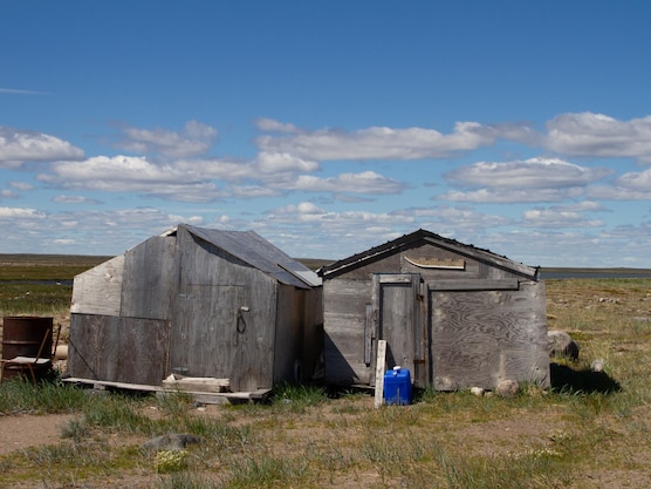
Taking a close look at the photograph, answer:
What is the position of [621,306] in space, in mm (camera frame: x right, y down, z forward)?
(14990, 3149, 42345)

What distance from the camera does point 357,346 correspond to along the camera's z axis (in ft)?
54.1

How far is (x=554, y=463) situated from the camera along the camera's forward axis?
9.96 meters

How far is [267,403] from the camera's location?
15069 millimetres

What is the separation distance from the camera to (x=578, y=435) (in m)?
11.8

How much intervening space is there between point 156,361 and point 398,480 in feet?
26.2

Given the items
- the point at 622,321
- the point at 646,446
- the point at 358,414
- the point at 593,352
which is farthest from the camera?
the point at 622,321

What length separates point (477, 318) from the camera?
15.8 metres

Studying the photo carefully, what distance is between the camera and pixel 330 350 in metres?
16.6

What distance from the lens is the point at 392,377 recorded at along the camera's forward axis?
1500 centimetres

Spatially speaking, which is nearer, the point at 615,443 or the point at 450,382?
the point at 615,443

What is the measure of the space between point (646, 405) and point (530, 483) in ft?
19.7

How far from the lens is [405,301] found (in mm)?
16125

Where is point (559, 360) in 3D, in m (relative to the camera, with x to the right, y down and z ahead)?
(5.64, 2.80, 20.14)

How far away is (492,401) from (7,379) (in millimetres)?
9116

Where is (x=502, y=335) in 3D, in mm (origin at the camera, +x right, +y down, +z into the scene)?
(3344, 1723, 15705)

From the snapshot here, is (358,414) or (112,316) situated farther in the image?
(112,316)

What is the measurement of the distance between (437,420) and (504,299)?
10.9ft

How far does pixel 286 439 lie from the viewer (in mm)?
11898

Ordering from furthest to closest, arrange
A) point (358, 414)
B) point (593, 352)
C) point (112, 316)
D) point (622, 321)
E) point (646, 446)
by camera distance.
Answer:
1. point (622, 321)
2. point (593, 352)
3. point (112, 316)
4. point (358, 414)
5. point (646, 446)

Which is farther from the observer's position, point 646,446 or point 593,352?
point 593,352

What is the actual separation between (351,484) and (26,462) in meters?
4.25

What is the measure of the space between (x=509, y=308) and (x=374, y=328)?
2.60 meters
